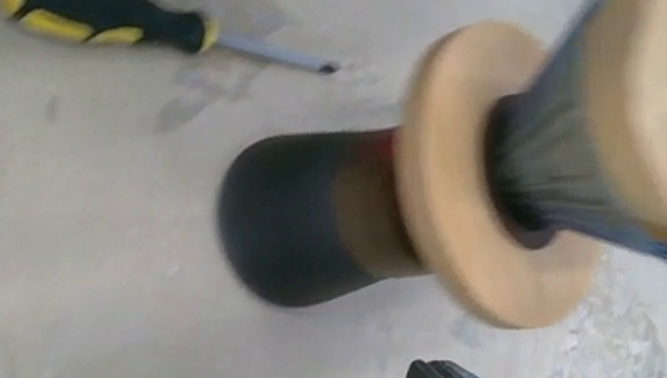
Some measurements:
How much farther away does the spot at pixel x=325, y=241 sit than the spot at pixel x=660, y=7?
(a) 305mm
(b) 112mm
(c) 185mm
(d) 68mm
(b)
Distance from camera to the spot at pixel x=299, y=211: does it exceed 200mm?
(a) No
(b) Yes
(b)
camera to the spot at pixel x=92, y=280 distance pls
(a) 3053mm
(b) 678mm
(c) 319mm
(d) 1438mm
(c)
